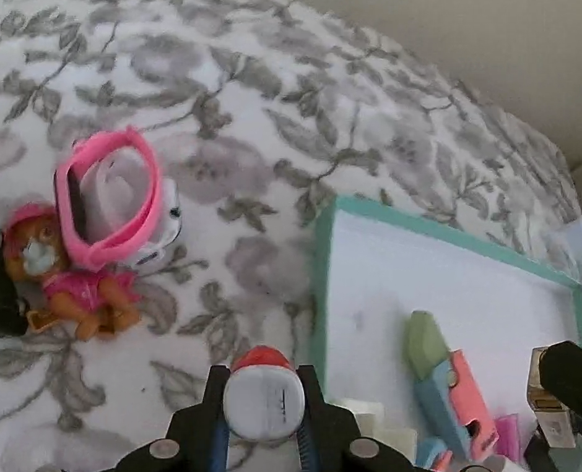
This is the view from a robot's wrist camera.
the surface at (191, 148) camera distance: 24 centimetres
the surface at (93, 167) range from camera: 16 centimetres
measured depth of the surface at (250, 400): 9 centimetres
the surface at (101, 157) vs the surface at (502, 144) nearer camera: The surface at (101, 157)
